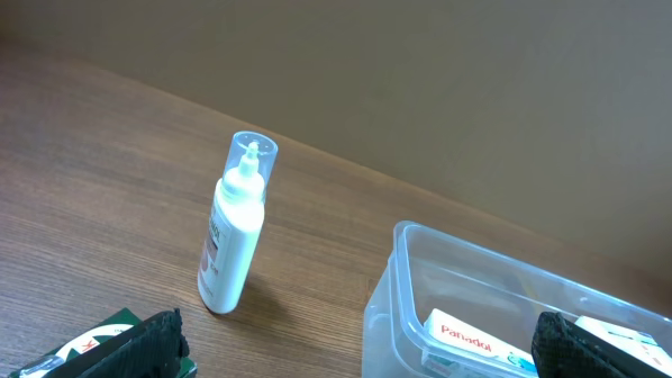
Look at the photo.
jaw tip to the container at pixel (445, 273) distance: 262 mm
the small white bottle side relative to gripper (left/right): Left
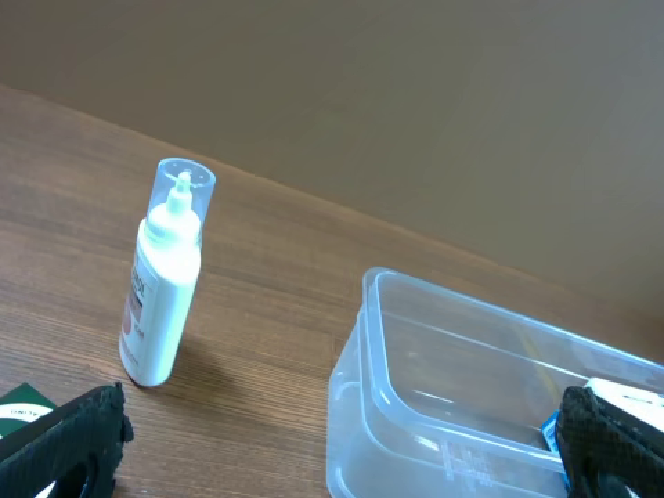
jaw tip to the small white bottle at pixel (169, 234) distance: 173 mm
